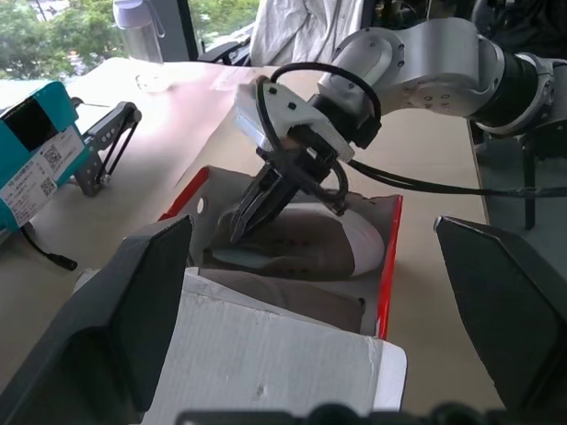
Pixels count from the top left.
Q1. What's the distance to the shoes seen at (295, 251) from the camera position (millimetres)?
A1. Approximately 339 millimeters.

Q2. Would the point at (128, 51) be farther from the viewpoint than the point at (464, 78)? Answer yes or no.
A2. yes

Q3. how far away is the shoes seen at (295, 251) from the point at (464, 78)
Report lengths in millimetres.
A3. That's roughly 198 millimeters.

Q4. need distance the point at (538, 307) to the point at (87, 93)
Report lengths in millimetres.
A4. Around 790 millimeters, point to point.

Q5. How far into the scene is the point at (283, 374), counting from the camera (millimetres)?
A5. Somewhere near 237 millimeters.

